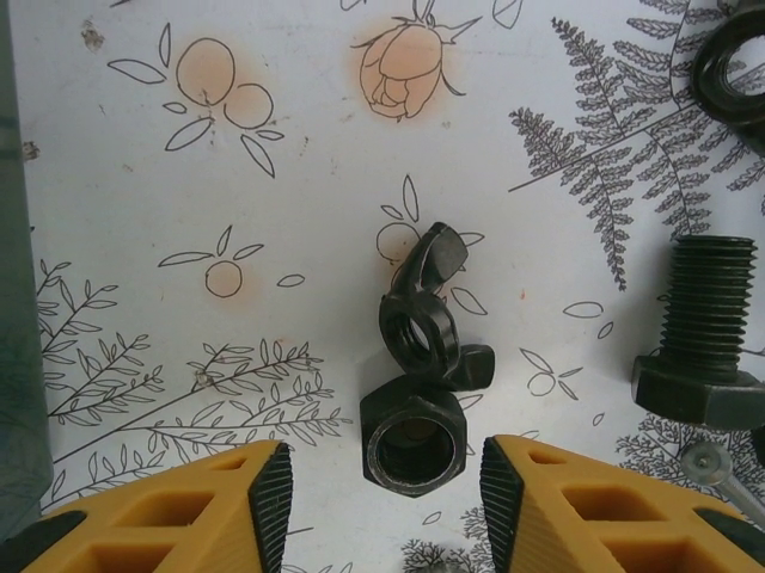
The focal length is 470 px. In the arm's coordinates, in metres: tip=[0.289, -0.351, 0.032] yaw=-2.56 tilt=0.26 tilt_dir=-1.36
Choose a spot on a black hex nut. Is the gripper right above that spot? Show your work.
Black hex nut: pixel (412, 436)
Going straight down, the gripper lands at: (382, 437)
Error right in the picture ~ 0.008 m
Error up in the picture ~ -0.008 m
Picture right, in the arm's axes = (cos(yaw), sin(yaw)) = (cos(-2.56), sin(-2.56)) = (-0.836, -0.549)
Picture up, in the arm's axes = (-sin(yaw), cos(yaw)) = (0.549, -0.836)
Move = error right * picture right + error up * picture up = 0.008 * (-0.836, -0.549) + (-0.008) * (0.549, -0.836) = (-0.011, 0.002) m
Target = tip + move = (0.289, -0.351) + (-0.011, 0.002) = (0.278, -0.349) m
Length of the move = sqrt((-0.011)**2 + 0.002**2) = 0.011 m
Lined up (within 0.02 m)? 0.011 < 0.02, so yes
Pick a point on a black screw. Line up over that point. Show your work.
Black screw: pixel (705, 346)
Going straight down, the gripper lands at: (382, 437)
Error right in the picture ~ 0.069 m
Error up in the picture ~ 0.018 m
Picture right, in the arm's axes = (cos(yaw), sin(yaw)) = (cos(-2.56), sin(-2.56)) = (-0.836, -0.549)
Picture up, in the arm's axes = (-sin(yaw), cos(yaw)) = (0.549, -0.836)
Move = error right * picture right + error up * picture up = 0.069 * (-0.836, -0.549) + 0.018 * (0.549, -0.836) = (-0.048, -0.053) m
Target = tip + move = (0.289, -0.351) + (-0.048, -0.053) = (0.241, -0.404) m
Length of the move = sqrt((-0.048)**2 + (-0.053)**2) = 0.072 m
Already lined up (within 0.02 m)? 0.072 >= 0.02, so no
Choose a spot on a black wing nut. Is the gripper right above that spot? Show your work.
Black wing nut: pixel (428, 320)
Going straight down, the gripper lands at: (382, 437)
Error right in the picture ~ 0.009 m
Error up in the picture ~ 0.028 m
Picture right, in the arm's axes = (cos(yaw), sin(yaw)) = (cos(-2.56), sin(-2.56)) = (-0.836, -0.549)
Picture up, in the arm's axes = (-sin(yaw), cos(yaw)) = (0.549, -0.836)
Move = error right * picture right + error up * picture up = 0.009 * (-0.836, -0.549) + 0.028 * (0.549, -0.836) = (0.008, -0.028) m
Target = tip + move = (0.289, -0.351) + (0.008, -0.028) = (0.297, -0.379) m
Length of the move = sqrt(0.008**2 + (-0.028)**2) = 0.029 m
Lined up (within 0.02 m)? 0.029 >= 0.02, so no
